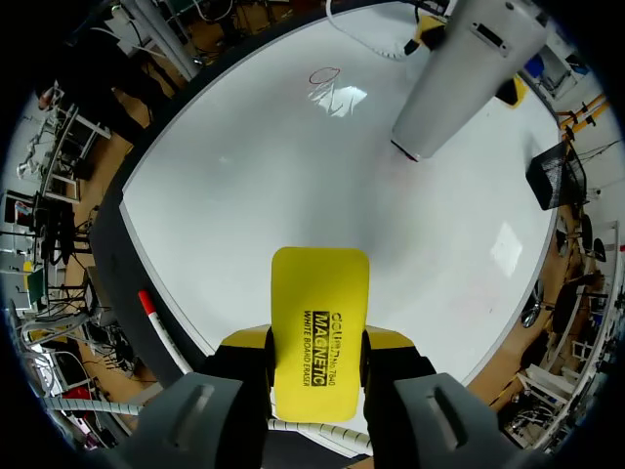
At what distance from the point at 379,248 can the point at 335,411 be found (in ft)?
0.483

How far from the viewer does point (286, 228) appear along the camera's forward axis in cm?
20.1

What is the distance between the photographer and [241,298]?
199 mm

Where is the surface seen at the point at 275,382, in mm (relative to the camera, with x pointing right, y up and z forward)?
(-21, -74, 86)

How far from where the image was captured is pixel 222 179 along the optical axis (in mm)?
213

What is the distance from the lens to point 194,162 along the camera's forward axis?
0.722 feet

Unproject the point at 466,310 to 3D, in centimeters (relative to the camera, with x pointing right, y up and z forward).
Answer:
(16.8, -8.0, 17.7)

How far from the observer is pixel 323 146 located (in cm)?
20.6

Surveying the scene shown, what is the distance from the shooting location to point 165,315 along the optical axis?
20.9 cm

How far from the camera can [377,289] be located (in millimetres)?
189

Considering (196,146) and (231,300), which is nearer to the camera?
(231,300)

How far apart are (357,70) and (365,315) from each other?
0.987 feet

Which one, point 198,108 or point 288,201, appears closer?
point 288,201

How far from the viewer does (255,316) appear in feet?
0.644

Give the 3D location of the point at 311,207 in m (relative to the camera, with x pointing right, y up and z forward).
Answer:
(-0.006, 0.031, 0.201)

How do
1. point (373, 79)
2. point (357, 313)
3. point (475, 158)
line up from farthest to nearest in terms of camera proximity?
point (373, 79)
point (475, 158)
point (357, 313)

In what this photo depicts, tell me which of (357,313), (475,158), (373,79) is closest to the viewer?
(357,313)

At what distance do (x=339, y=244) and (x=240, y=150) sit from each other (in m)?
0.157

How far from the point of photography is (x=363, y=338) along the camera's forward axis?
9.2 cm

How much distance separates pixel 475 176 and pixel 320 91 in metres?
0.221

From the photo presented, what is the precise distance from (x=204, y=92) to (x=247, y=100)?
4.03 inches

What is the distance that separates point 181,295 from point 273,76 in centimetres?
32.1

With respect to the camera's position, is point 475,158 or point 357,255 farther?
point 475,158
